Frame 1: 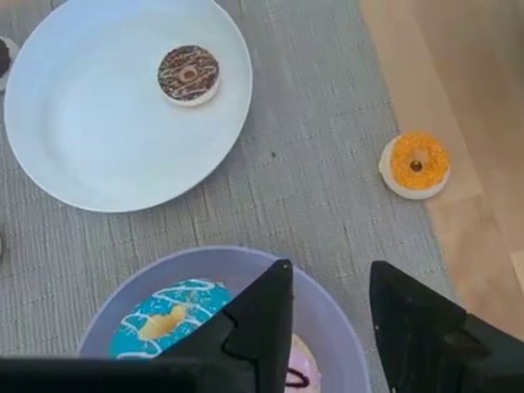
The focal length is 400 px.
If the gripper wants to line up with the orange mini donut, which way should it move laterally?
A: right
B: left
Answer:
A
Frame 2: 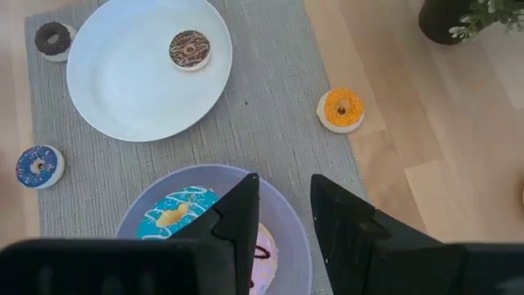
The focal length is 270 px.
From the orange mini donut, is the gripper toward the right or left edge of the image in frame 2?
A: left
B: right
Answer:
A
